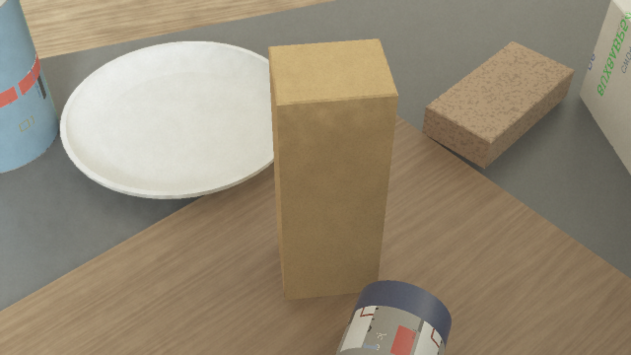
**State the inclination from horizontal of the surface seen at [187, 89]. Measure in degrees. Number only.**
0

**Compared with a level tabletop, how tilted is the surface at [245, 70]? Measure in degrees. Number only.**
23

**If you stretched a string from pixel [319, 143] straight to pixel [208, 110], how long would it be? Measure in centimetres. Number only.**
20

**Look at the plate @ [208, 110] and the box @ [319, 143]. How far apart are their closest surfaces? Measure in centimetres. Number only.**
4

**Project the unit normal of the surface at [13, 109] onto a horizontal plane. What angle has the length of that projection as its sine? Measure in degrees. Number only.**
90

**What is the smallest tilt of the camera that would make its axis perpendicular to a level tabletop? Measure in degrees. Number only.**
45

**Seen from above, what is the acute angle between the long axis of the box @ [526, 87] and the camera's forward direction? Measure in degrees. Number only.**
43

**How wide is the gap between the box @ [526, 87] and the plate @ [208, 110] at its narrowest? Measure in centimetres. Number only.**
8

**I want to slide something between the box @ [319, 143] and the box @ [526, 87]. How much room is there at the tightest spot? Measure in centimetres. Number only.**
9

